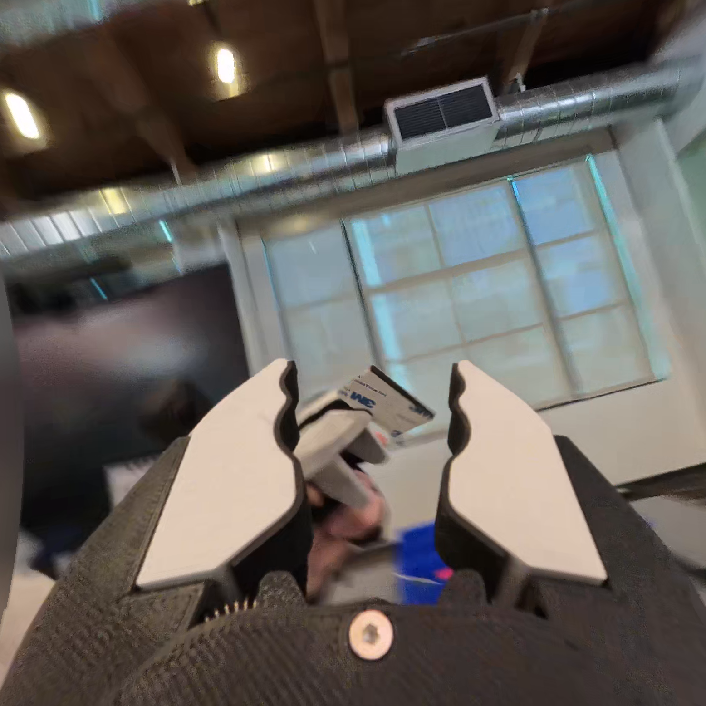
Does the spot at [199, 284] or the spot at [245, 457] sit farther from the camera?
The spot at [199, 284] is further.
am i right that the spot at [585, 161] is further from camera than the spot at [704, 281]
Yes.
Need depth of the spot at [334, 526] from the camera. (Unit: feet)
Close to 0.8 ft.
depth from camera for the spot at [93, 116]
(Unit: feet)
Roughly 8.8 ft from the viewpoint.
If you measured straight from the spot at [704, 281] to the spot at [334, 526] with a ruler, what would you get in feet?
My estimate is 11.7 ft.
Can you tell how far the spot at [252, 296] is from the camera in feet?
Close to 10.5 ft.
